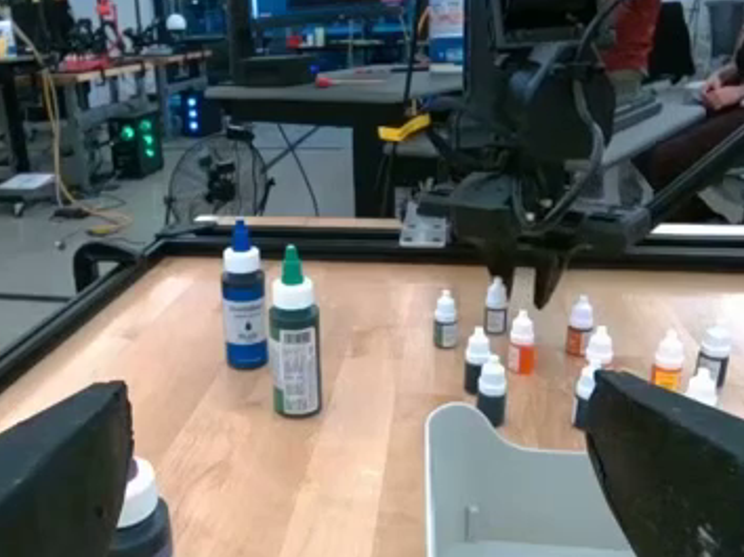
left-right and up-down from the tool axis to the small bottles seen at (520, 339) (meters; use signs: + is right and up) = 0.157, -0.161
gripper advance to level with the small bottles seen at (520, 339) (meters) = 0.358
